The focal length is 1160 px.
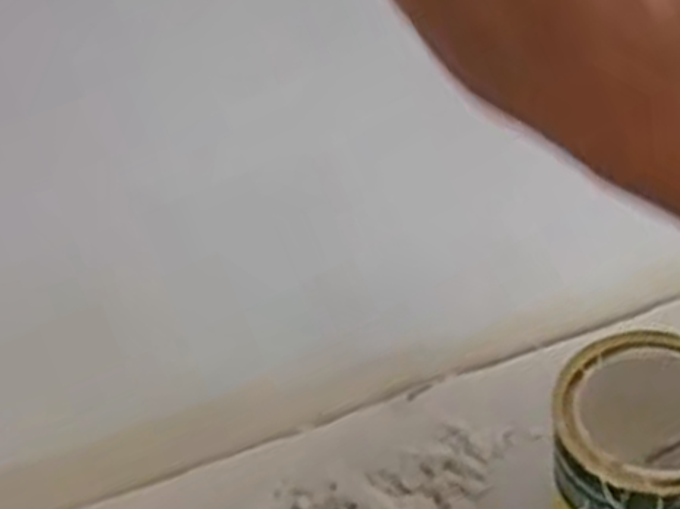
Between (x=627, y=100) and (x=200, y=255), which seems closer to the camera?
(x=627, y=100)

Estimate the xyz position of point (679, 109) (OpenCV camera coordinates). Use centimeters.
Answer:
(7.7, -3.3, 25.8)

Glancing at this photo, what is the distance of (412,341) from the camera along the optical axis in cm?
75.9

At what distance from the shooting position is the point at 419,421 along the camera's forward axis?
76.9 centimetres

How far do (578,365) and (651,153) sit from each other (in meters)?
0.367

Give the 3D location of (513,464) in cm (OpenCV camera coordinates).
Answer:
(10.8, 13.1, 72.9)

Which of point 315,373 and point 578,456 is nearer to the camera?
point 578,456

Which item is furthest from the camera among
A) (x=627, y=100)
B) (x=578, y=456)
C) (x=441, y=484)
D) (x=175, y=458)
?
(x=175, y=458)

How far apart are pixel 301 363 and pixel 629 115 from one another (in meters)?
0.538

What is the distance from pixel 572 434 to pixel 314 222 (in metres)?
0.235

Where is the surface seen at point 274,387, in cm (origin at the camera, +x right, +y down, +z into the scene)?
(-4.2, 8.7, 78.5)

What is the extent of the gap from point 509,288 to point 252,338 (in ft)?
0.568

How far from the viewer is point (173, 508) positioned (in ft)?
2.414

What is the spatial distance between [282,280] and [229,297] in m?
0.038

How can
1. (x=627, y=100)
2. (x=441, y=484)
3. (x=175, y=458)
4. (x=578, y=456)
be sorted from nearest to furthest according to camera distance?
(x=627, y=100), (x=578, y=456), (x=441, y=484), (x=175, y=458)

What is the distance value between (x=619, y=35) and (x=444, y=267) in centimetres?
48.6

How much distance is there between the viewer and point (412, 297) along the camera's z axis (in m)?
0.745

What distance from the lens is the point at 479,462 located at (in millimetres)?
734

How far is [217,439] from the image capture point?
2.627 ft

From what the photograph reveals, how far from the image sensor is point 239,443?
31.42 inches

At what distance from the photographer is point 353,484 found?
0.682m

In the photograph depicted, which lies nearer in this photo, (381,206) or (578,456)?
(578,456)

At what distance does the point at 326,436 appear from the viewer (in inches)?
29.91
